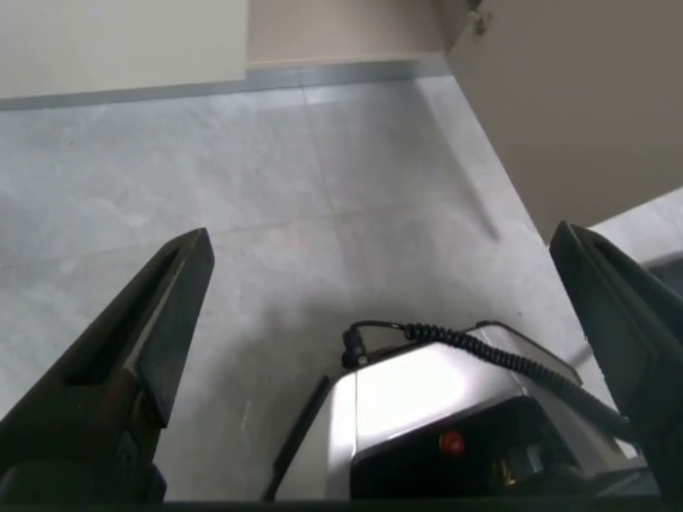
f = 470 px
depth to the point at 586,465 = 54.8 cm
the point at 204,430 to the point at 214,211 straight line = 37.0 cm
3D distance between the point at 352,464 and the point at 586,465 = 29.5 cm
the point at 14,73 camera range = 62.2 cm
